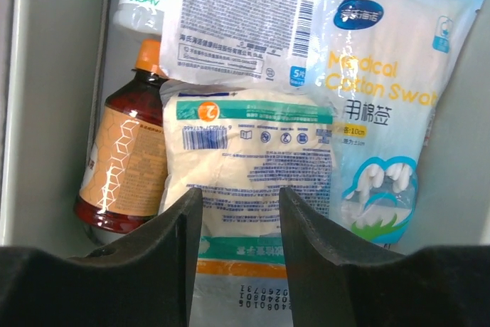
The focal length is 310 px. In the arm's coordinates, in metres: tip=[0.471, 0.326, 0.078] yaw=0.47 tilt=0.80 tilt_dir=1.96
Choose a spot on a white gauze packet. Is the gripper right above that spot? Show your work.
White gauze packet: at (249, 156)
Going straight down, the gripper lands at: (240, 191)
Gap right in the picture ≈ 0.005 m
Gap up in the picture ≈ 0.017 m
Picture right, in the arm's axes = (cos(yaw), sin(yaw)) = (cos(0.47), sin(0.47)) = (0.892, 0.453)
Picture up, in the arm's axes = (-sin(yaw), cos(yaw)) = (-0.453, 0.892)
Move = gap right * picture right + gap up * picture up = 0.005 * (0.892, 0.453) + 0.017 * (-0.453, 0.892) = (-0.003, 0.017) m
Target = tip + move = (0.471, 0.326) + (-0.003, 0.017) = (0.468, 0.343) m
Distance to move = sqrt((-0.003)^2 + 0.017^2) = 0.017 m
Lined up (within 0.02 m)? 0.017 < 0.02, so yes
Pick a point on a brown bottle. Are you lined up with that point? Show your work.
Brown bottle: at (125, 156)
Going straight down, the gripper lands at: (240, 191)
Gap right in the picture ≈ -0.055 m
Gap up in the picture ≈ 0.017 m
Picture right, in the arm's axes = (cos(yaw), sin(yaw)) = (cos(0.47), sin(0.47)) = (0.892, 0.453)
Picture up, in the arm's axes = (-sin(yaw), cos(yaw)) = (-0.453, 0.892)
Move = gap right * picture right + gap up * picture up = -0.055 * (0.892, 0.453) + 0.017 * (-0.453, 0.892) = (-0.057, -0.010) m
Target = tip + move = (0.471, 0.326) + (-0.057, -0.010) = (0.414, 0.316) m
Distance to move = sqrt((-0.057)^2 + (-0.010)^2) = 0.058 m
Lined up (within 0.02 m)? 0.058 >= 0.02, so no
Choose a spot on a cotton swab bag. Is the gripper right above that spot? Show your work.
Cotton swab bag: at (381, 113)
Going straight down, the gripper lands at: (240, 191)
Gap right in the picture ≈ 0.078 m
Gap up in the picture ≈ 0.038 m
Picture right, in the arm's axes = (cos(yaw), sin(yaw)) = (cos(0.47), sin(0.47)) = (0.892, 0.453)
Picture up, in the arm's axes = (-sin(yaw), cos(yaw)) = (-0.453, 0.892)
Move = gap right * picture right + gap up * picture up = 0.078 * (0.892, 0.453) + 0.038 * (-0.453, 0.892) = (0.052, 0.069) m
Target = tip + move = (0.471, 0.326) + (0.052, 0.069) = (0.523, 0.395) m
Distance to move = sqrt(0.052^2 + 0.069^2) = 0.086 m
Lined up (within 0.02 m)? 0.086 >= 0.02, so no
